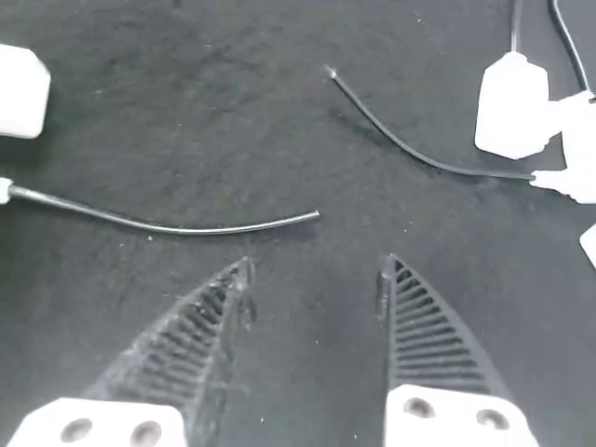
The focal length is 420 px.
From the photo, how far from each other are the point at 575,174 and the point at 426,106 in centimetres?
9.2

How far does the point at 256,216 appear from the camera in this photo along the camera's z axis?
196mm

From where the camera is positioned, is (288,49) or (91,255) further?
(288,49)

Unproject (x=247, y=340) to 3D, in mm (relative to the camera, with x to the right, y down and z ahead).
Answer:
(-20, 54, 187)

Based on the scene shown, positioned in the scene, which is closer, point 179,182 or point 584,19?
point 179,182

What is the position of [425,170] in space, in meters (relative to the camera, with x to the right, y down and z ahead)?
(0.069, -0.024, 0.222)

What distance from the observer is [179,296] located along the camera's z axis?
18.2 cm

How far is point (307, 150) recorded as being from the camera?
0.677ft

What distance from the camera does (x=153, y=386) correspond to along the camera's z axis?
0.086 m

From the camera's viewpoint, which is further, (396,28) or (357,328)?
(396,28)

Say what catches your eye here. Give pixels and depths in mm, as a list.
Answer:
- cabled plug (568, 177): 234 mm

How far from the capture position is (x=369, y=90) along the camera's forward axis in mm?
219

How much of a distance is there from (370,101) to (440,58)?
52 millimetres

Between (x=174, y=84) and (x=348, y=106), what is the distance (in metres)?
0.085

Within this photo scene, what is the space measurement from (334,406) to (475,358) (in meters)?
0.114

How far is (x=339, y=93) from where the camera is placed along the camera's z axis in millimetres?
215

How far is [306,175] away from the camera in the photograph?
0.205 metres

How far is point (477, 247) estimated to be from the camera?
0.224 meters
